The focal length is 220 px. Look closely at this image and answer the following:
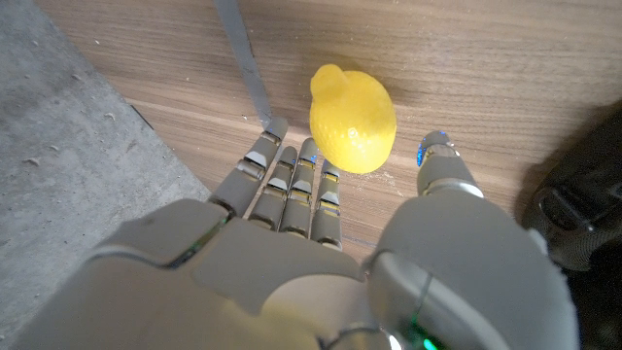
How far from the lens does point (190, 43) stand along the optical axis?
0.595 ft

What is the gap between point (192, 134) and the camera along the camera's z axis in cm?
30.3

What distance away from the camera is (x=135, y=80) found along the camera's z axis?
247mm

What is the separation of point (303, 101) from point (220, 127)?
0.430 feet

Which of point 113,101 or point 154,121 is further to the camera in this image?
point 154,121

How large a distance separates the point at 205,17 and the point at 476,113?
0.677 ft

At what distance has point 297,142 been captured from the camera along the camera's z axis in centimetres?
24.2

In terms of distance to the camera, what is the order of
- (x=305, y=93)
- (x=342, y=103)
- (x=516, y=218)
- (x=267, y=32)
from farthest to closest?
(x=516, y=218) → (x=305, y=93) → (x=267, y=32) → (x=342, y=103)

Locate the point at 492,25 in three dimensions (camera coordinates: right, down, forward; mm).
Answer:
(93, -76, 113)

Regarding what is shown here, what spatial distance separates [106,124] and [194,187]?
0.592ft

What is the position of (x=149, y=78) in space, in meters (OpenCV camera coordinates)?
(-0.181, -0.106, 0.237)

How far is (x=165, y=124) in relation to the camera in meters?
0.307

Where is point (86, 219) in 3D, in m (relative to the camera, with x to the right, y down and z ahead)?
(-0.295, 0.044, 0.278)

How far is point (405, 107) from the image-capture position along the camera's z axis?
0.544 feet

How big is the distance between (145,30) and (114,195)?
0.225 m

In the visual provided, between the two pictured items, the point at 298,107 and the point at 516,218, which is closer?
the point at 298,107

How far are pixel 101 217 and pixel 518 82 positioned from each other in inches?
17.93

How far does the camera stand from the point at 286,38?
0.502 feet

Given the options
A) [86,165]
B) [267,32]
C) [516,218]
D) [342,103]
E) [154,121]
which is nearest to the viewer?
[342,103]

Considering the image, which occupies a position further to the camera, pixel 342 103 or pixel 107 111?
pixel 107 111

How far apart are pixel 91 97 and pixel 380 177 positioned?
351 millimetres

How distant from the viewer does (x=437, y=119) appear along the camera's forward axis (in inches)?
6.52

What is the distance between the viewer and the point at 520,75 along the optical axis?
126mm
